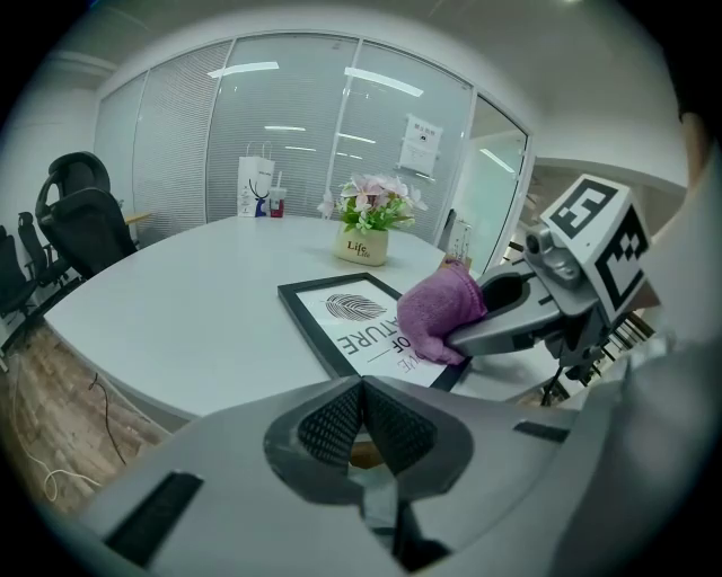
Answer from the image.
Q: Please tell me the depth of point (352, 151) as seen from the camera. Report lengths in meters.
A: Approx. 1.141 m
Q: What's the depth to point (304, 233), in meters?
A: Approx. 0.531 m
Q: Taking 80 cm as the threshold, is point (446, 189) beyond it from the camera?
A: Yes
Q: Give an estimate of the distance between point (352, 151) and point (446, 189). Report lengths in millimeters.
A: Approx. 911 mm
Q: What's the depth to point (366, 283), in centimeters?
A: Approx. 27.2 cm
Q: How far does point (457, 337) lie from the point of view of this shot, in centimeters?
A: Approx. 14.1 cm
